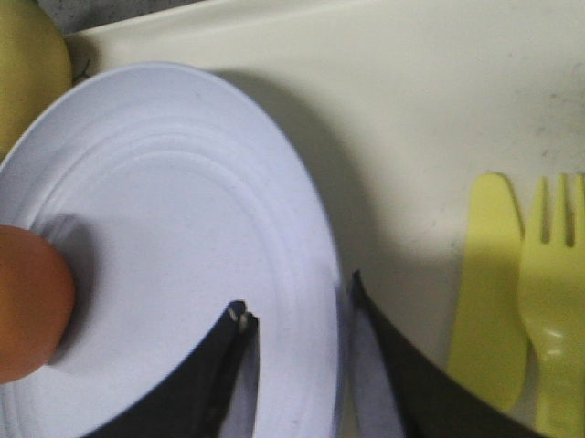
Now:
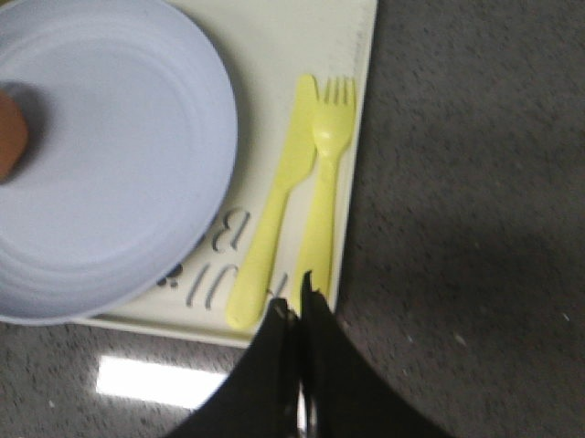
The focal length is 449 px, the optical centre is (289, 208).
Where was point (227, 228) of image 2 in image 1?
out of view
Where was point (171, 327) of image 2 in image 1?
out of view
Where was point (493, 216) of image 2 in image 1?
out of view
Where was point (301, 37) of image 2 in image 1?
[471, 99]
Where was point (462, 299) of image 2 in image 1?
out of view
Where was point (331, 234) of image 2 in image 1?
out of view
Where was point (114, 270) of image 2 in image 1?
out of view
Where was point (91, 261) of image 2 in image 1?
out of view
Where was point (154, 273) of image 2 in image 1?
out of view
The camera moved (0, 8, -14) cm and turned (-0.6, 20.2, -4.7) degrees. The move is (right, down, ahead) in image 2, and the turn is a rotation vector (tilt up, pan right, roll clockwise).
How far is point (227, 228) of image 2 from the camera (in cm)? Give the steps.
Same point in image 1: out of view, so can't triangulate
Depth ~ 29.0 cm
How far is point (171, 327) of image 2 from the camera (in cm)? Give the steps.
Same point in image 1: out of view, so can't triangulate
Depth ~ 27.6 cm
